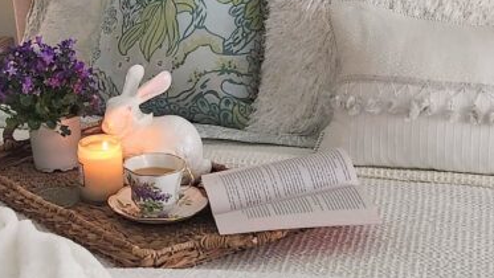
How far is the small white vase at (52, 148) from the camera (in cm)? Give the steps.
Opposite edges: (62, 120), (62, 173)
Physical size ≈ 8.7 cm
Size in the image = 173 - 120 = 53 px
Focal length ≈ 1100 px
Distance from the camera = focal length · physical size / size in the image = 1100 · 8.7 / 53 = 180.6 cm
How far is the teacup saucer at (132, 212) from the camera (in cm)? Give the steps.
Opposite edges: (107, 205), (208, 204)
Physical size ≈ 14.7 cm
Size in the image = √((208 - 107)² + (205 - 204)²) = 101 px
Distance from the camera = focal length · physical size / size in the image = 1100 · 14.7 / 101 = 160.1 cm
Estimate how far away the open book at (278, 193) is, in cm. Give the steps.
Opposite edges: (207, 198), (361, 186)
Physical size ≈ 22.4 cm
Size in the image = √((361 - 207)² + (198 - 186)²) = 154 px
Distance from the camera = focal length · physical size / size in the image = 1100 · 22.4 / 154 = 160.0 cm
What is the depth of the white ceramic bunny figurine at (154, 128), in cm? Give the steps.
Opposite edges: (139, 64), (193, 179)
Physical size ≈ 20.0 cm
Size in the image = √((193 - 139)² + (179 - 64)²) = 127 px
Distance from the camera = focal length · physical size / size in the image = 1100 · 20.0 / 127 = 173.2 cm
